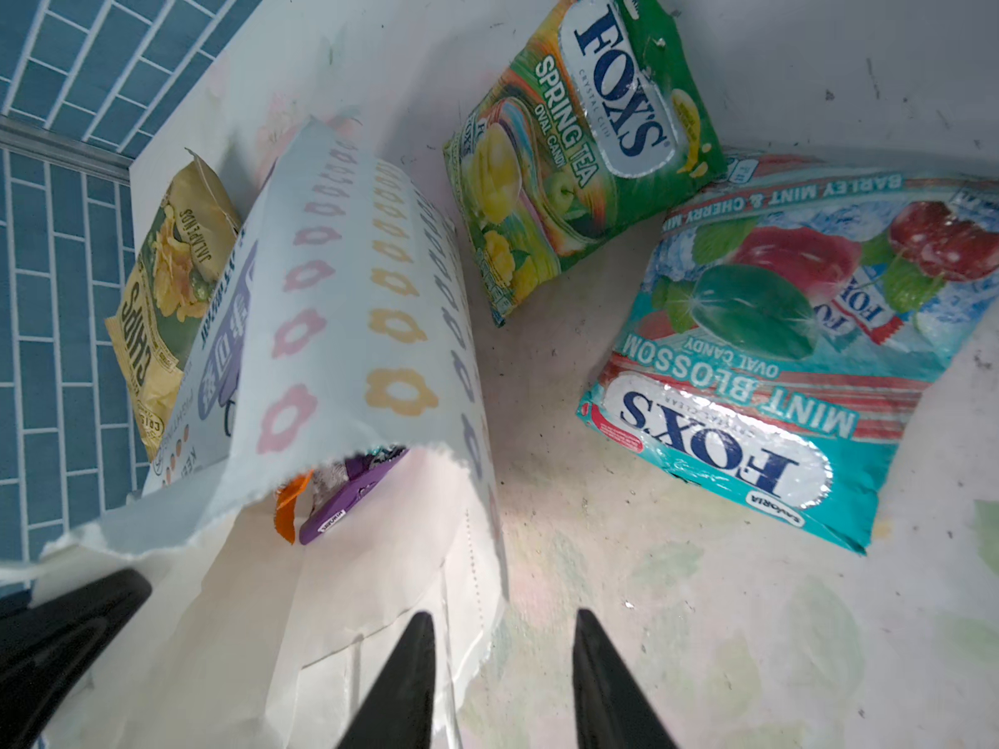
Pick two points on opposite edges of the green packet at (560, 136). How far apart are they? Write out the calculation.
Actual size ≈ 11.0 cm
Opposite edges: (511, 64), (623, 229)
Apparent size = √((623 − 511)² + (229 − 64)²) = 199 px
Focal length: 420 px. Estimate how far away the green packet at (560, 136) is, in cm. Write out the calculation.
Distance = focal length × actual size / apparent size = 420 × 11.0 / 199 = 23.2 cm
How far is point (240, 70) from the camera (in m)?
0.488
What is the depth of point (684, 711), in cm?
23.0
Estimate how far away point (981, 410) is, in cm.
16.5
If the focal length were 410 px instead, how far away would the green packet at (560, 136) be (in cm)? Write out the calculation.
Distance = focal length × actual size / apparent size = 410 × 11.0 / 199 = 22.7 cm
